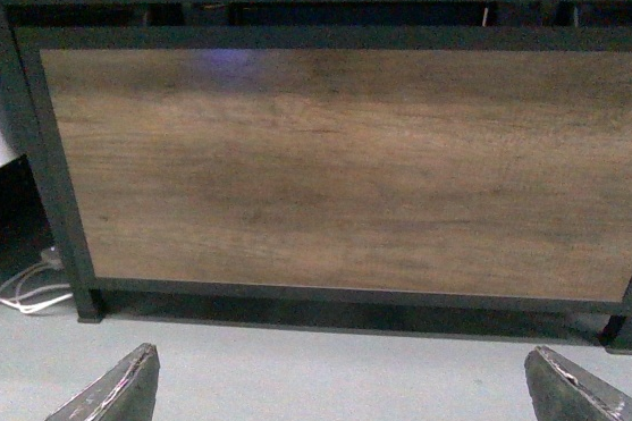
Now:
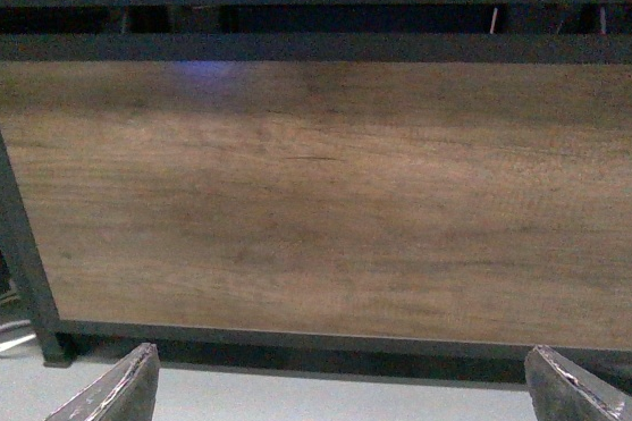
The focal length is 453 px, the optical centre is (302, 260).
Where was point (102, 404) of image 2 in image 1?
on the gripper
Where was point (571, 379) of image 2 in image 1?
on the gripper
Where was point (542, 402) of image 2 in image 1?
on the gripper
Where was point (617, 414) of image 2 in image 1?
on the gripper
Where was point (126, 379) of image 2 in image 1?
on the gripper
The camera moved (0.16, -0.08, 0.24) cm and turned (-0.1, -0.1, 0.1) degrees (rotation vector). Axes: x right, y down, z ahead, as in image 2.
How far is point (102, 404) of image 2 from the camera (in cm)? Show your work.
In image 1: it moves with the camera, so can't triangulate
Depth by eye ≈ 7.8 cm
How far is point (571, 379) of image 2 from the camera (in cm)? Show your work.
In image 1: it moves with the camera, so can't triangulate
Depth by eye ≈ 8.5 cm
